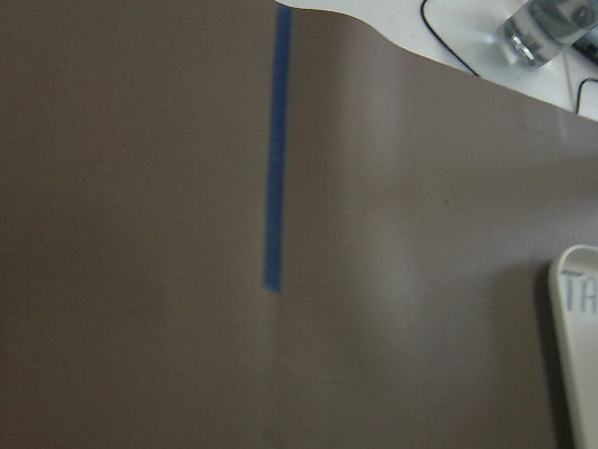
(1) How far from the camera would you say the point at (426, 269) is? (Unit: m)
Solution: 0.319m
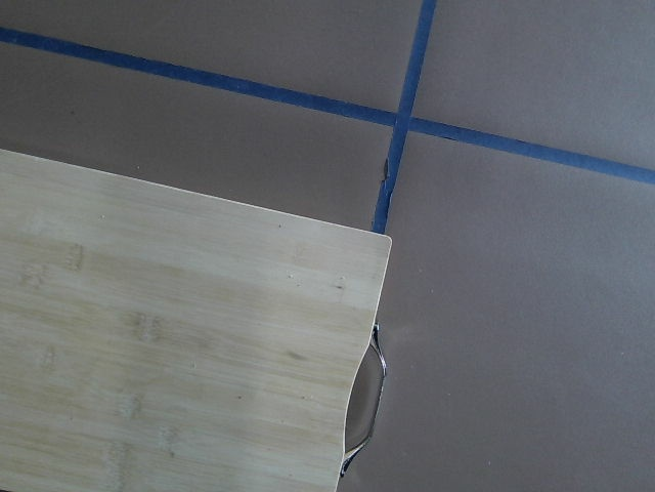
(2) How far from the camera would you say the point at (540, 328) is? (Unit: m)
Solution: 0.364m
